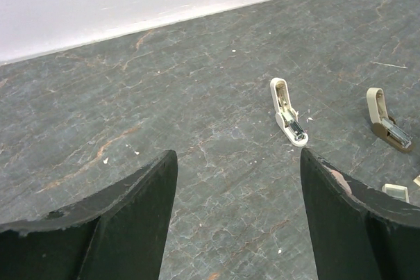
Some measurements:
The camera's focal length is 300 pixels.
Based on this wrist cam shot, is the cream stapler located at 287,112 left of where the TCP is now? Write 1 for yes and 0 for no. -> 0
